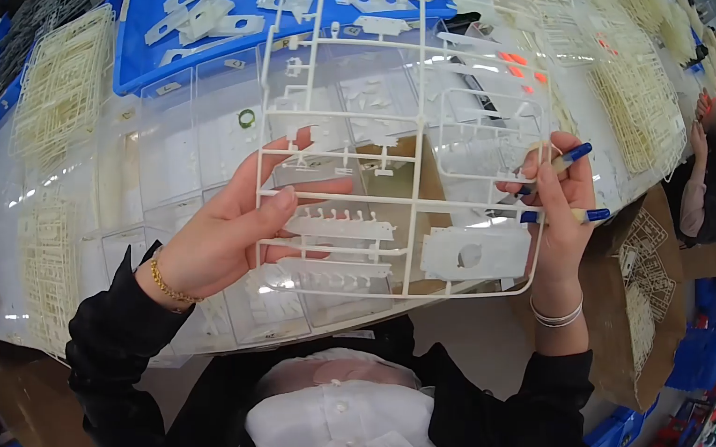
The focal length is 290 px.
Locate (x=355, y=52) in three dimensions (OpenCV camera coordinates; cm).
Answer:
(-0.5, -26.0, 38.8)

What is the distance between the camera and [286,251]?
0.233 meters

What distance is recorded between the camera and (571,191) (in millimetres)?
200

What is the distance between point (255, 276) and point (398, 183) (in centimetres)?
21.9

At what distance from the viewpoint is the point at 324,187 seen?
229mm

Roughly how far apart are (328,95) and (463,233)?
286 millimetres

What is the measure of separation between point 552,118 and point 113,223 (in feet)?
2.484

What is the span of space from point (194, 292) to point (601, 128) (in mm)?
745

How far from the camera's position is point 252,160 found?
20.0cm

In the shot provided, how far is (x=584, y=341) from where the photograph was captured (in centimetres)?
27.3

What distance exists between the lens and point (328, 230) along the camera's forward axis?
20.8 cm

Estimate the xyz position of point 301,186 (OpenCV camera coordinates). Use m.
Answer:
(-0.044, -0.029, 0.222)

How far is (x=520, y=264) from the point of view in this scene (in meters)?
0.215

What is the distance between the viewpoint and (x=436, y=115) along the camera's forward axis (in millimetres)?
392

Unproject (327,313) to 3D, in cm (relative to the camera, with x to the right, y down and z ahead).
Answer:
(-3.9, 11.6, 35.8)

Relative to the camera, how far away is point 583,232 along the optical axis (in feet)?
0.627

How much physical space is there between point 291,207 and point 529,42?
587mm
